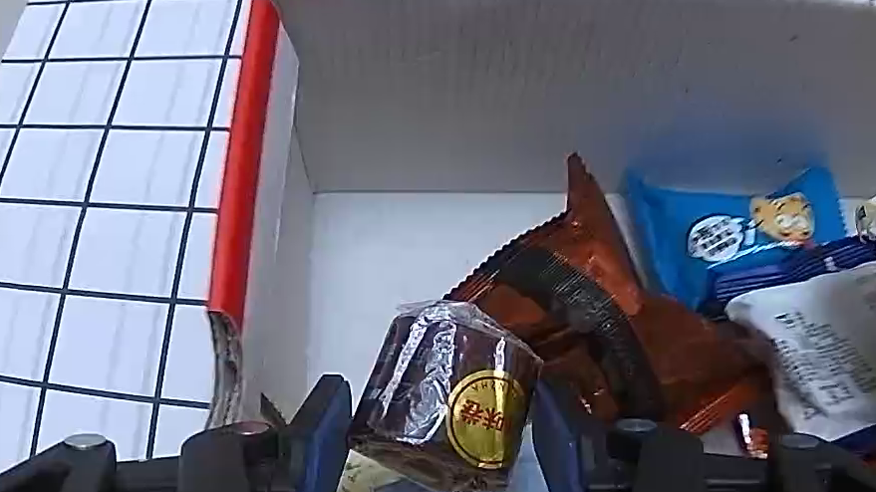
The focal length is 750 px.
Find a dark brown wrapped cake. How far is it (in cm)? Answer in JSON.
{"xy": [444, 398], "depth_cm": 14.1}
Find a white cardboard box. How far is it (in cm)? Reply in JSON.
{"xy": [549, 50], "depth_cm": 21.7}
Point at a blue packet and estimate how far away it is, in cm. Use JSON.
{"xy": [738, 229], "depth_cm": 23.9}
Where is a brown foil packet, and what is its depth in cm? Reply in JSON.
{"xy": [589, 299], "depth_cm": 20.2}
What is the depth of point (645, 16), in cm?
20.4
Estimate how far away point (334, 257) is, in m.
0.271
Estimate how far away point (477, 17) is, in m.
0.205
